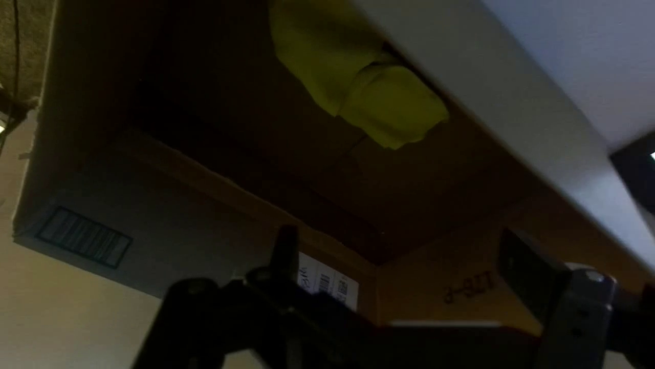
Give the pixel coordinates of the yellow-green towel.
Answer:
(347, 66)

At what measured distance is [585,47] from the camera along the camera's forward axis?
1.374 feet

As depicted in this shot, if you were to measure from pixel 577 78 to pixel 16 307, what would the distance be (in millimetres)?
807

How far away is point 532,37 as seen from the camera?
418 mm

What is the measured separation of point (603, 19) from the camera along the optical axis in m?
0.40

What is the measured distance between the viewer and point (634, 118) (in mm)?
474

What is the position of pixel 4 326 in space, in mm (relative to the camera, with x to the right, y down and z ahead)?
(-452, 194, 522)

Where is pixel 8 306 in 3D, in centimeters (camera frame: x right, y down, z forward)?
(-45.6, 17.0, 53.5)

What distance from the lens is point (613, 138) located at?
495 millimetres

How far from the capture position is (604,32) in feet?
1.33

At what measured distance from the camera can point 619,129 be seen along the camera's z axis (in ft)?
1.60

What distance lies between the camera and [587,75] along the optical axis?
0.44m

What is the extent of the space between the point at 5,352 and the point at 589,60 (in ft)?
2.71
